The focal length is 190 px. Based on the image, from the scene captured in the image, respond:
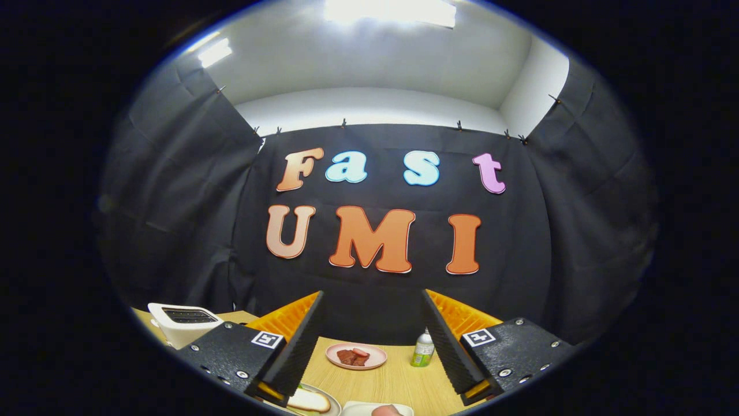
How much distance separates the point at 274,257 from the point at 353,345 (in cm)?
66.0

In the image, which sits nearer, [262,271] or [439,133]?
[262,271]

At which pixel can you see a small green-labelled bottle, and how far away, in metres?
(423, 349), 0.396 metres

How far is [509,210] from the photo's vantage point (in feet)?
2.733

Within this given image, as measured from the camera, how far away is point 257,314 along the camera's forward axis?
80.1cm

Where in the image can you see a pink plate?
(375, 359)

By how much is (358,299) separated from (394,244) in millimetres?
321

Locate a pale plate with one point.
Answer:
(335, 406)

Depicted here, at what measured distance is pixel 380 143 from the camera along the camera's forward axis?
1.121 m

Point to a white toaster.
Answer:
[183,321]

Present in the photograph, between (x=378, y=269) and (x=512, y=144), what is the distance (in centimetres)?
131.7

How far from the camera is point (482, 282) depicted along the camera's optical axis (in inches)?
28.08

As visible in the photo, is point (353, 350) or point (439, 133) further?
point (439, 133)

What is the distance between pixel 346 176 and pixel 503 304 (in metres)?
1.130

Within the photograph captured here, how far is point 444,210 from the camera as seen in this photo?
87.5 centimetres

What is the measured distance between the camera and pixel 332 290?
78.0 cm

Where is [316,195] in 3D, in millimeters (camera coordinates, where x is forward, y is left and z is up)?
(1006, 321, 130)

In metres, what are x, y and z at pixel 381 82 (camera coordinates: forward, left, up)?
(1.794, -0.080, 1.894)

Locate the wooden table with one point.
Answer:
(392, 381)

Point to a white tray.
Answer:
(361, 409)

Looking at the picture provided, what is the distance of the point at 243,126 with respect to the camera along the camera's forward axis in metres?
1.024

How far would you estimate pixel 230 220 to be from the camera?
3.040 feet

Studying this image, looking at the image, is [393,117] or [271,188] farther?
[393,117]
